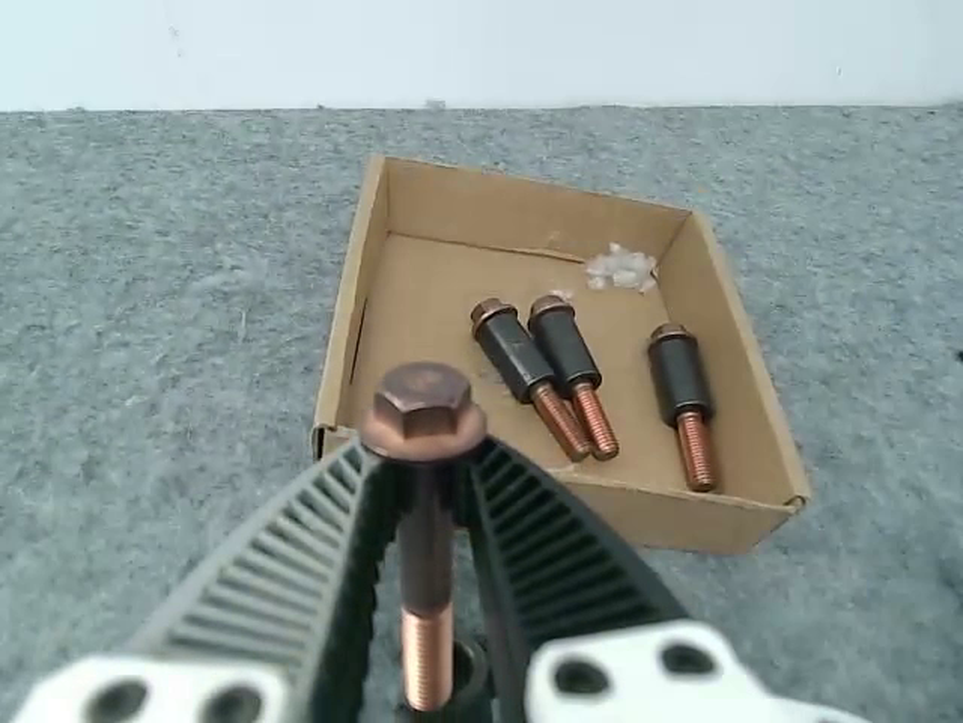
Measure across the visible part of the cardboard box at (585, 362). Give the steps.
Real size ≈ 15.6 cm
Edge pixels: (334, 314), (777, 399)
Apparent size = √((777 - 334)² + (399 - 314)²) = 451 px
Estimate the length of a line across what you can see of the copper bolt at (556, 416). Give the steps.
Real size ≈ 3.2 cm
Edge pixels: (536, 386), (583, 456)
Apparent size = √((583 - 536)² + (456 - 386)²) = 84 px
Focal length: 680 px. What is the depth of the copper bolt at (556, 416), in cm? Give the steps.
Distance = focal length × real size / apparent size = 680 × 3.2 / 84 = 25.9 cm
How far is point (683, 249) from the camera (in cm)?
31.1
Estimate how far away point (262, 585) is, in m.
0.086
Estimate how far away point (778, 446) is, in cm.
22.4
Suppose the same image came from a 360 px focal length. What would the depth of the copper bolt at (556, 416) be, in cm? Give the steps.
Distance = focal length × real size / apparent size = 360 × 3.2 / 84 = 13.7 cm
